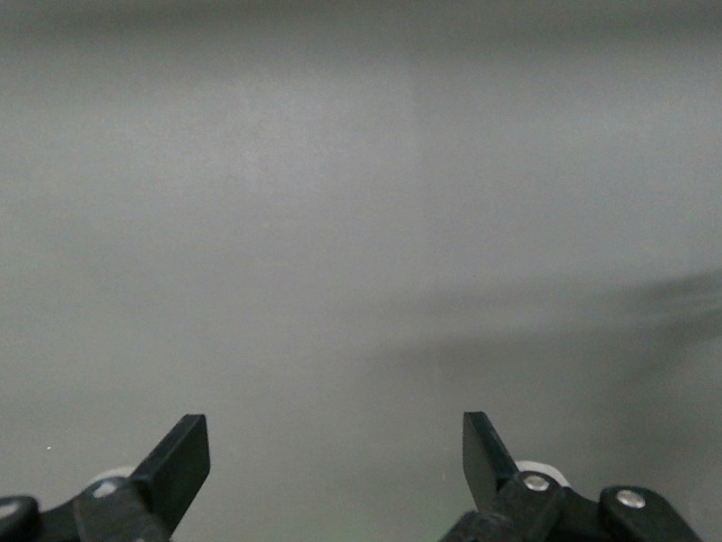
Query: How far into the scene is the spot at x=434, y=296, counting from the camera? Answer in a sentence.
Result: By my estimate, the spot at x=434, y=296 is 23.0 inches from the camera.
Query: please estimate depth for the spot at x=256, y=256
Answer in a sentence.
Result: The camera sees the spot at x=256, y=256 at a depth of 22.7 inches.
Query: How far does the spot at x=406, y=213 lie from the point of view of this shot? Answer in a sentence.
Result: The distance from the camera to the spot at x=406, y=213 is 22.3 inches.
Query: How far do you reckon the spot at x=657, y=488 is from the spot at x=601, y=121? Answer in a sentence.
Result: As the crow flies, the spot at x=657, y=488 to the spot at x=601, y=121 is 20.6 inches.
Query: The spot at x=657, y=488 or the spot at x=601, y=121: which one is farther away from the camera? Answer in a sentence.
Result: Given the spot at x=657, y=488 and the spot at x=601, y=121, the farther one from the lens is the spot at x=657, y=488.
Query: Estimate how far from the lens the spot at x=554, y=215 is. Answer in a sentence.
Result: By my estimate, the spot at x=554, y=215 is 22.2 inches from the camera.
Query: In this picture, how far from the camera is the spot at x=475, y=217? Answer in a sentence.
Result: The spot at x=475, y=217 lies at roughly 22.3 inches from the camera.
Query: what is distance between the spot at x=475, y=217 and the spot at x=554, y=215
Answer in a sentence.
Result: The spot at x=475, y=217 and the spot at x=554, y=215 sit about 4.0 inches from each other.
